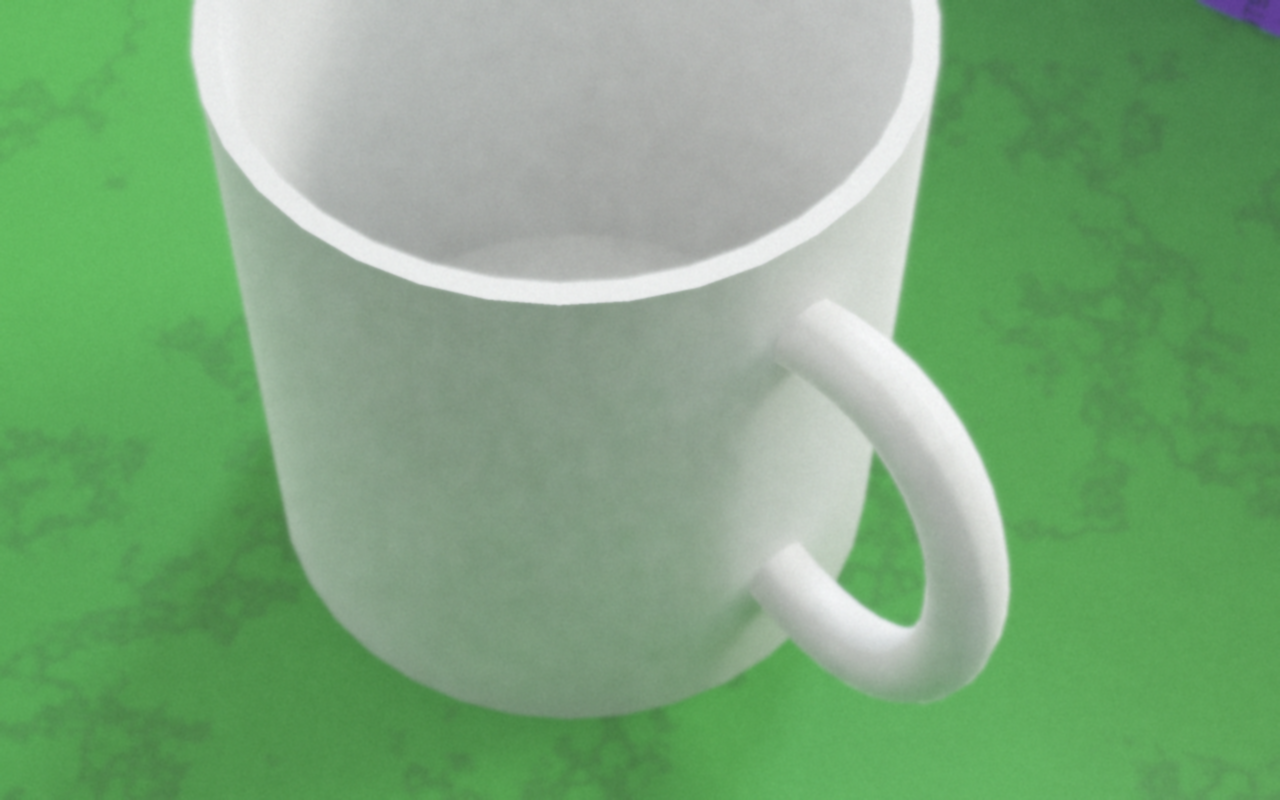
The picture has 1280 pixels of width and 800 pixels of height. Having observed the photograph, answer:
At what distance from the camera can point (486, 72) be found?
1.146 ft

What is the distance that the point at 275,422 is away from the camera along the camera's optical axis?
0.318 meters

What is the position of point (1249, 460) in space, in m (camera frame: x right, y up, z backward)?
(0.097, -0.010, -0.364)

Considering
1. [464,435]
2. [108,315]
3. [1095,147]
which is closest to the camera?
[464,435]

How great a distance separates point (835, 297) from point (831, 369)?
1.3cm

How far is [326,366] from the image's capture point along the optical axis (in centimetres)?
28.3

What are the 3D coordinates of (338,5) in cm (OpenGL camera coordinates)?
(-4.2, 5.5, -32.0)

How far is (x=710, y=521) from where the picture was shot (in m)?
0.300

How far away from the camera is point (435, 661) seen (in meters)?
0.331

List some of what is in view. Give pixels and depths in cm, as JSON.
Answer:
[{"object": "mug", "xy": [596, 412], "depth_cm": 27.4}]

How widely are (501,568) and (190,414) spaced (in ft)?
0.279

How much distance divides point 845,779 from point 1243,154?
0.469 ft

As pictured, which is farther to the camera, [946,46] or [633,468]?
[946,46]

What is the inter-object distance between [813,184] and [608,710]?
84 millimetres

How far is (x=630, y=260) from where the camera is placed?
381mm

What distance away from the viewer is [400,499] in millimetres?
298

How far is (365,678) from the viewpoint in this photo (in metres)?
0.339

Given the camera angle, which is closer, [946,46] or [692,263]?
[692,263]
